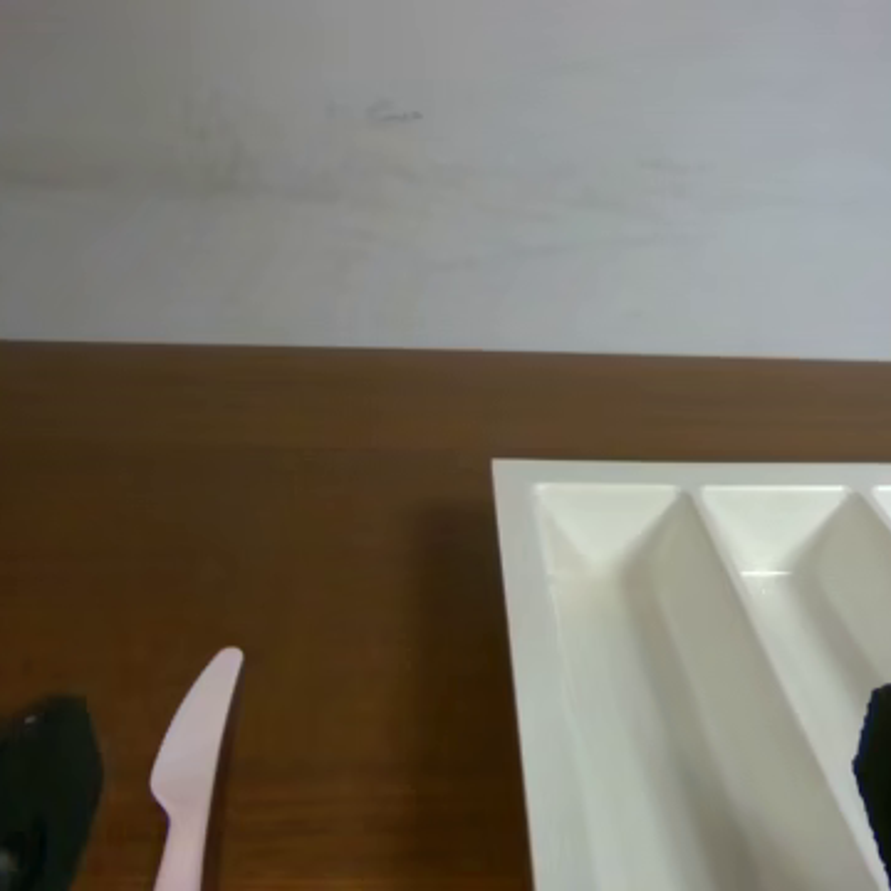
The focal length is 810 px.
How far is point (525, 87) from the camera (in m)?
0.535
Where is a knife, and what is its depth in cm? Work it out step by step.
Pixel: (194, 741)
Opposite edges: (156, 762), (217, 773)
Apparent span = √((217 - 156)² + (773 - 762)²) = 62 px
Real span ≈ 2.3 cm
Distance = focal length × real span / apparent span = 810 × 2.3 / 62 = 30.0 cm
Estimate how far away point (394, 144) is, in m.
0.547
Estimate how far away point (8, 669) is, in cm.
31.7
